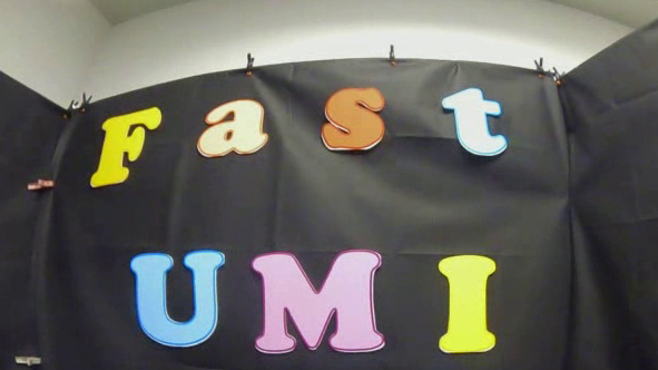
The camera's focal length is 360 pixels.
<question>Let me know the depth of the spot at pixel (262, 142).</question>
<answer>around 1152 mm</answer>
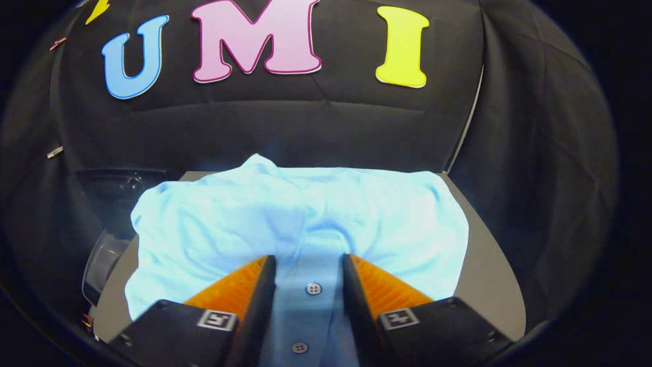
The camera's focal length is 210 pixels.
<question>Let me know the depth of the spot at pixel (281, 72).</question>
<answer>around 484 mm</answer>
